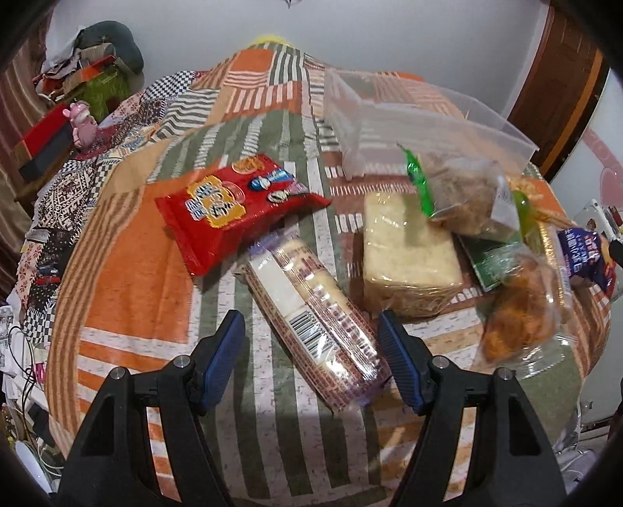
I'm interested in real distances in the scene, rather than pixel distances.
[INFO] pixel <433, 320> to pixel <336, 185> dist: 14.0 centimeters
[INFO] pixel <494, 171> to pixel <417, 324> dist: 11.2 centimeters
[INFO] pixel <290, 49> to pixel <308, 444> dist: 95.8 centimeters
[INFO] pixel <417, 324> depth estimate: 13.0 centimeters
